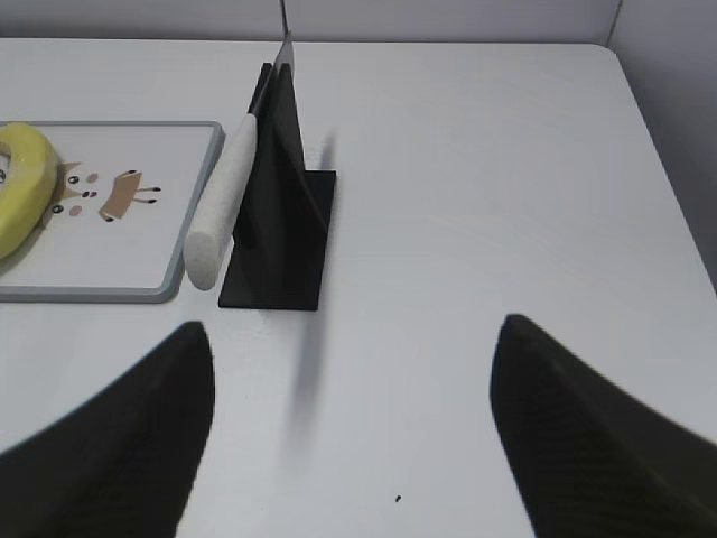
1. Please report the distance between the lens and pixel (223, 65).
About 646 mm.
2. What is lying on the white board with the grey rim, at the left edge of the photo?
A yellow curved object
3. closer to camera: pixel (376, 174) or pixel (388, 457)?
Pixel (388, 457).
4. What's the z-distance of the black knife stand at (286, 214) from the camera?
About 436 mm.
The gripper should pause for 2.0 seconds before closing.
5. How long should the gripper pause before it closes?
It should pause for 2.0 seconds.
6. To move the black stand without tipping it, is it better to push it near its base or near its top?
Base
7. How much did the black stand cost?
Can't tell from the photo
